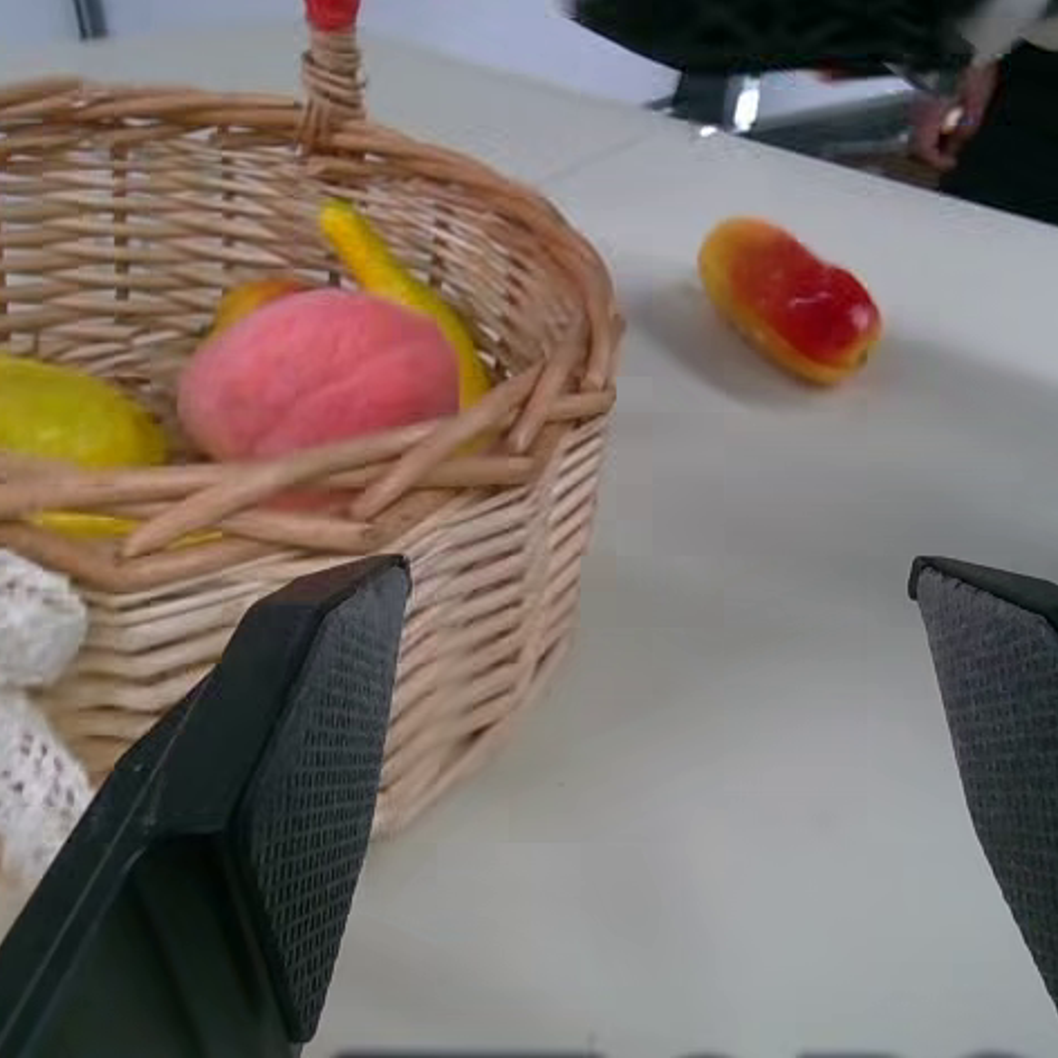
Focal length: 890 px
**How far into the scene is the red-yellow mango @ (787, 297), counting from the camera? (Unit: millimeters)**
Around 374 mm.

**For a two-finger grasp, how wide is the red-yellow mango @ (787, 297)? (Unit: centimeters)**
Around 4.7 cm.

